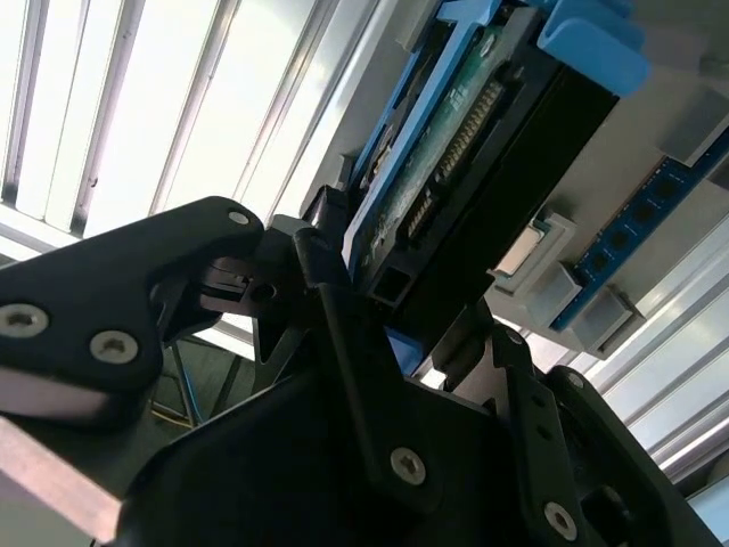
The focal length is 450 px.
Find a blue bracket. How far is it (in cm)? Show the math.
Pixel: (590, 34)
Opposite edges: (541, 48), (640, 48)
Size in pixels = 640 − 541 = 99 px
True size ≈ 1.5 cm
Distance = focal length × true size / size in pixels = 450 × 1.5 / 99 = 6.8 cm
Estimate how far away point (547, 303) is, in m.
0.26
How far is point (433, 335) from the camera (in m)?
0.10
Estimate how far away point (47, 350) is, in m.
0.06
